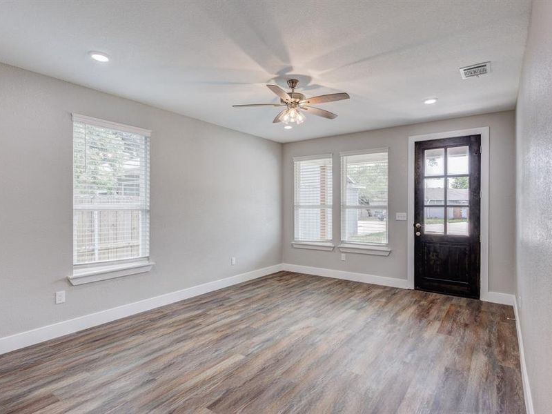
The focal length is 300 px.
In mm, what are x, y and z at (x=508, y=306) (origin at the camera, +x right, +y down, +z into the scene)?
(3151, 1338, 4024)

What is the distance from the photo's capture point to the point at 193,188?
15.2ft

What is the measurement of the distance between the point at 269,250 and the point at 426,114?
143 inches

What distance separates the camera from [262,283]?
17.4ft

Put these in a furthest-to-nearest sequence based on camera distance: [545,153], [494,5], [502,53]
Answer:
1. [502,53]
2. [494,5]
3. [545,153]

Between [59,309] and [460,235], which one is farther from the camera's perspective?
[460,235]

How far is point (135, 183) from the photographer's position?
397 cm

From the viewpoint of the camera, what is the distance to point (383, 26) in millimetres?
2207

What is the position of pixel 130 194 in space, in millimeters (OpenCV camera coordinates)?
(-1838, -154, 3925)

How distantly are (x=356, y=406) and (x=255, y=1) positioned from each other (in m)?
2.79

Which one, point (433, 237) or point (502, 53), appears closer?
point (502, 53)

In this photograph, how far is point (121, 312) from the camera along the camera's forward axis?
3.77m

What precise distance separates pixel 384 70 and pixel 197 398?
3218mm

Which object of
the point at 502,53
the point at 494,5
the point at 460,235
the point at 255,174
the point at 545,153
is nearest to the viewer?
the point at 545,153

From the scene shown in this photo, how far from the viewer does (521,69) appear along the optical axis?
9.00ft

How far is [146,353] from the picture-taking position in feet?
9.39

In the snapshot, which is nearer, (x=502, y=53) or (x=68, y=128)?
(x=502, y=53)

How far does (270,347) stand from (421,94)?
10.7ft

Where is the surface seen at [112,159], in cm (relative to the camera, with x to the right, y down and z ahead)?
(-196, -58, 373)

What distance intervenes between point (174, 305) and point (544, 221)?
161 inches

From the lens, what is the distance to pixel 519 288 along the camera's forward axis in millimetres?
3016

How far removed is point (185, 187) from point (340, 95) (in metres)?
2.68

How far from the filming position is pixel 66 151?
3.32 m
